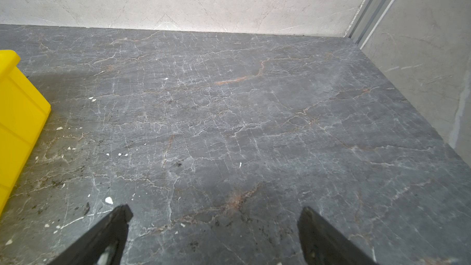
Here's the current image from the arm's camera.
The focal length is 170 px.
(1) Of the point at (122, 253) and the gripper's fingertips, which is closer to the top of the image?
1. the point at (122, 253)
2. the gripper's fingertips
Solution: 2.
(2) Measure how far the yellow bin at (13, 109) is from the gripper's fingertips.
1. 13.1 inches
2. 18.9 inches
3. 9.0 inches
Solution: 3.
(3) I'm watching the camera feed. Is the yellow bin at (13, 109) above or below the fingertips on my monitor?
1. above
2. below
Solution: 1.
